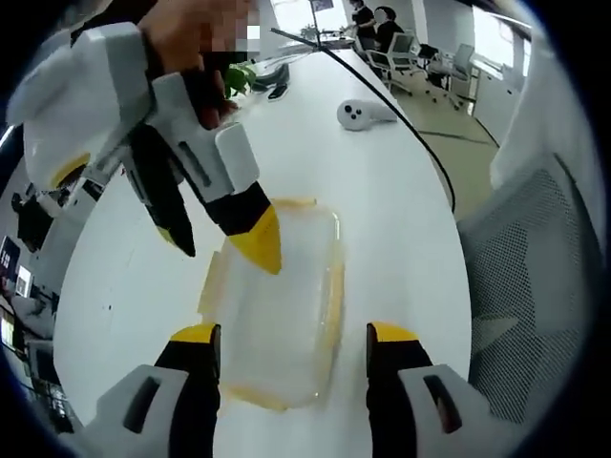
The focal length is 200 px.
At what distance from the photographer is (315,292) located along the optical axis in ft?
0.707

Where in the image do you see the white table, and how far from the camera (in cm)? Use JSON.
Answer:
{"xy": [381, 191], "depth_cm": 27.2}

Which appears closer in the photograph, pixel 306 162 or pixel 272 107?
pixel 306 162

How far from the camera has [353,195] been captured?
0.910ft

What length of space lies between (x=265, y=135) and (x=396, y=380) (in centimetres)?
46.5

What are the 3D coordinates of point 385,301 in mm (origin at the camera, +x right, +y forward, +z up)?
(88, 194, -74)

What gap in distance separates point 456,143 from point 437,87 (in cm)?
189.7

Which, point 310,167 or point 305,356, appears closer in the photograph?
point 305,356

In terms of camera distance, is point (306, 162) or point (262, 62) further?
point (262, 62)

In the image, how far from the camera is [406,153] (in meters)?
0.307

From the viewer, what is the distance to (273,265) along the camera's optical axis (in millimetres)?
115

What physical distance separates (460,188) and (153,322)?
183.4 cm

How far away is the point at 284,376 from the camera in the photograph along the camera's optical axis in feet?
0.559

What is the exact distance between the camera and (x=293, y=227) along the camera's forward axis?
0.267 metres

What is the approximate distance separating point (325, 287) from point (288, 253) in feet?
0.207

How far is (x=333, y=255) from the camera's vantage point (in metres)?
0.235

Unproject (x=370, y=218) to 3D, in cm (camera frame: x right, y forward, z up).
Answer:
(8.9, 25.2, 1.8)

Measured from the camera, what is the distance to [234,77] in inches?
16.55
